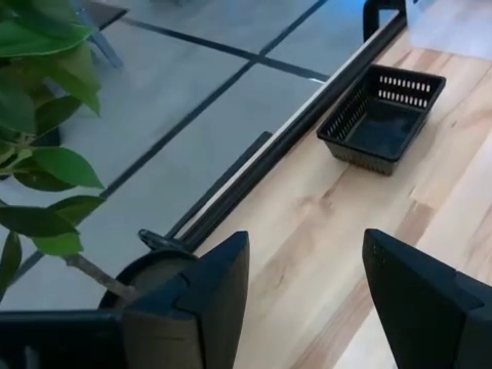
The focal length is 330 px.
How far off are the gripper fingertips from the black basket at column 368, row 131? The separation between the fingertips and the black basket measures 41.9 centimetres.
